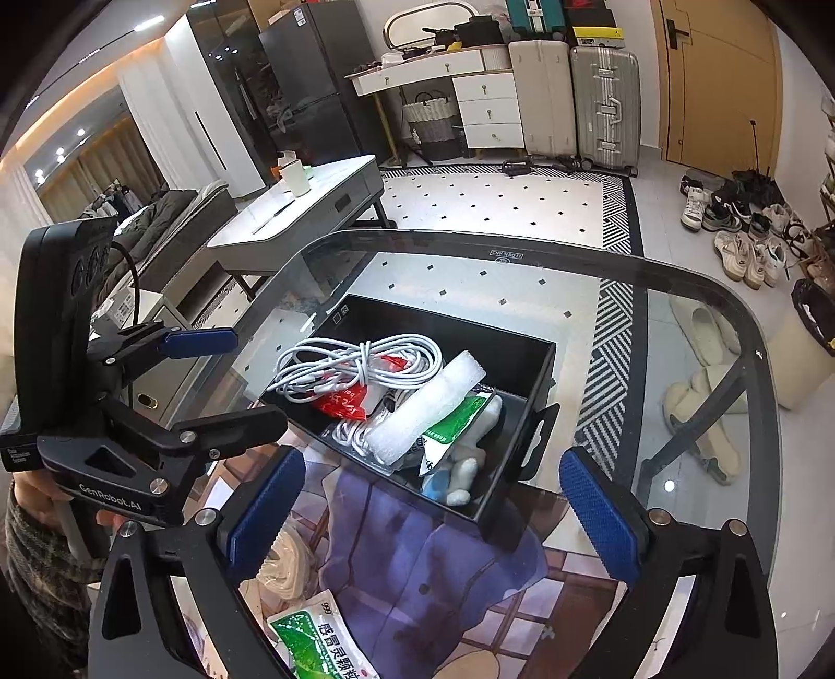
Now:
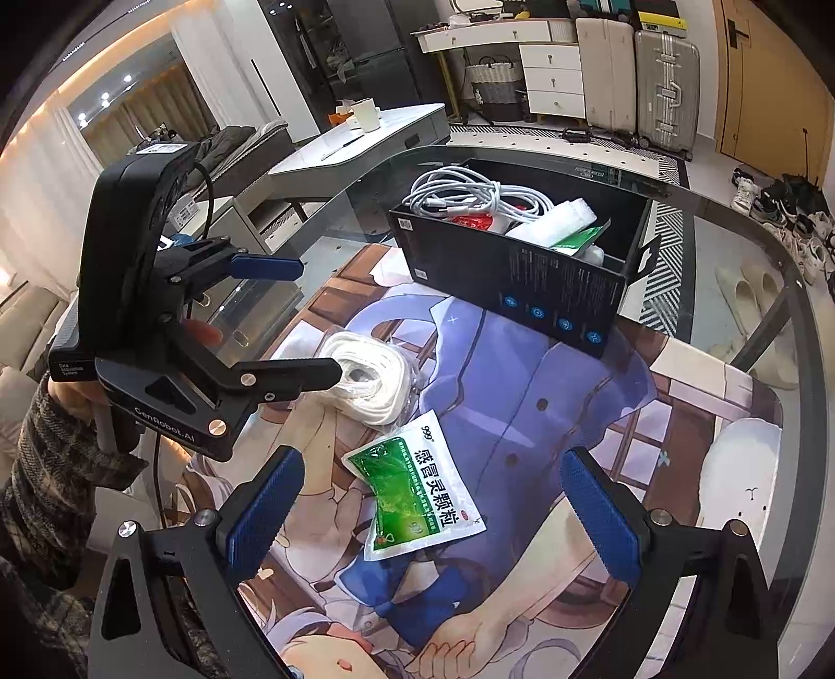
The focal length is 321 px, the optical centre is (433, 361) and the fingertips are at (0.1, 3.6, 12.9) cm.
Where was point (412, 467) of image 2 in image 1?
[317, 637]
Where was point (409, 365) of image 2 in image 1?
[304, 549]
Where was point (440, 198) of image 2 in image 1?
[305, 380]
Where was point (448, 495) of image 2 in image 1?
[348, 659]
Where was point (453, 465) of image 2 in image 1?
[350, 636]
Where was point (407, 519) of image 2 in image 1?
[318, 675]
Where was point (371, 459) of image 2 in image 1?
[284, 629]
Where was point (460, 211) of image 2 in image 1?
[327, 390]
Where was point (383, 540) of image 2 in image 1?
out of view
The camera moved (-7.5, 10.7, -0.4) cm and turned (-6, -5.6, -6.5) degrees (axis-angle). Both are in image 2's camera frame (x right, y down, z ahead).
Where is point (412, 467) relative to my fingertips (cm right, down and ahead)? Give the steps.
Match in image 1: (317, 637)
Lens distortion: too large to triangulate
Depth by eye: about 18.7 cm
Right of the camera: about -1.2 cm
Down from the camera: about 6.4 cm
From the fingertips = (right, down, depth) - fingertips = (-1.2, 6.4, 18.7) - (0.1, 3.6, 12.9) = (-1.3, 2.8, 5.8) cm
Is that point where the fingertips would close? no
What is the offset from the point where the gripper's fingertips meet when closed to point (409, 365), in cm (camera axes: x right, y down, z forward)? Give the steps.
Match in image 1: (304, 549)
Lens distortion: too large to triangulate
Depth by eye: about 22.5 cm
Right of the camera = (x - centre x) * depth / focal length = (409 - 433) * 22.5 / 321 = -1.7 cm
Down from the camera = (y - centre y) * depth / focal length = (365 - 361) * 22.5 / 321 = 0.3 cm
From the fingertips = (right, down, depth) - fingertips = (-1.7, 0.3, 22.5) - (0.1, 3.6, 12.9) = (-1.8, -3.3, 9.6) cm
Is that point where the fingertips would close? no
